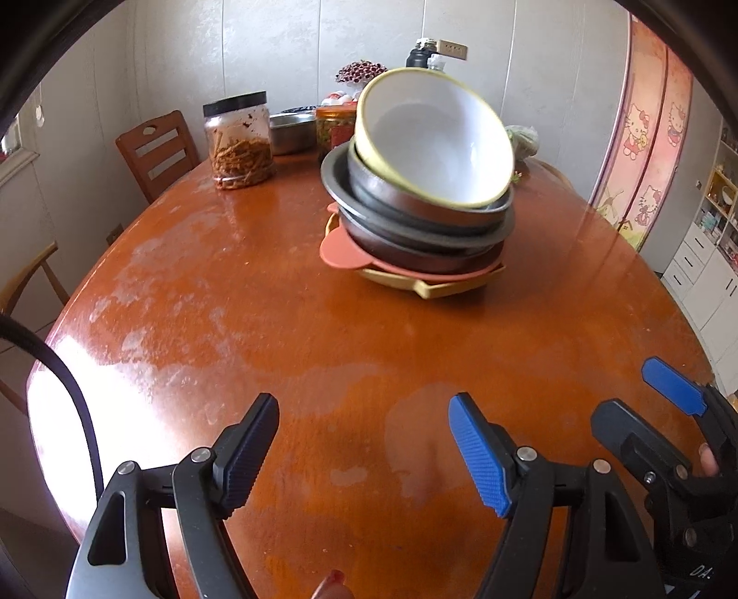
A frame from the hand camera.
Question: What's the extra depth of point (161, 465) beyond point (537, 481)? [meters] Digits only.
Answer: 0.050

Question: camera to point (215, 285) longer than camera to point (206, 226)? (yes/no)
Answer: no

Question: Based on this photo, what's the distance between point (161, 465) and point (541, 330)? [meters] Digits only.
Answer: 0.260

